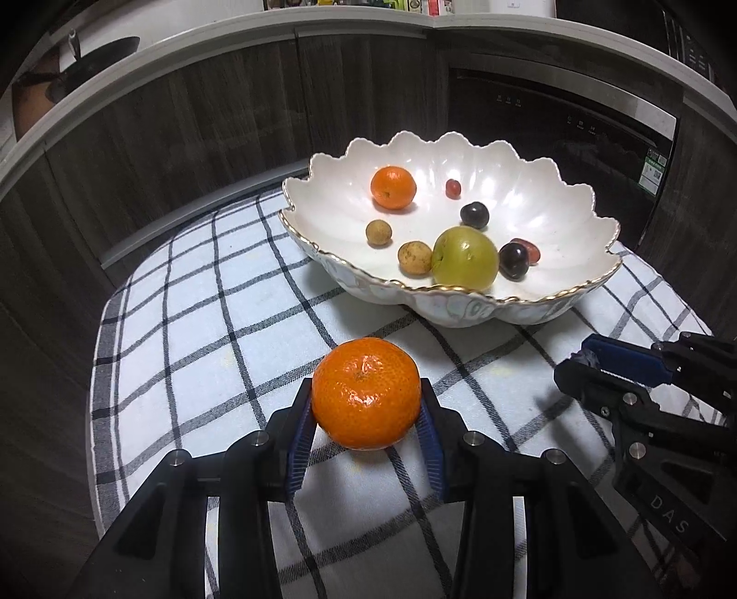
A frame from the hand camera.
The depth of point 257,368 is 175 mm.
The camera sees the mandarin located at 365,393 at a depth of 94 mm.
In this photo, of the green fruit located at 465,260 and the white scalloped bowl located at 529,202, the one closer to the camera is the green fruit.
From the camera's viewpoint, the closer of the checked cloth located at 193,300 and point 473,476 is point 473,476.
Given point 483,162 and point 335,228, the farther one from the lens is point 483,162.
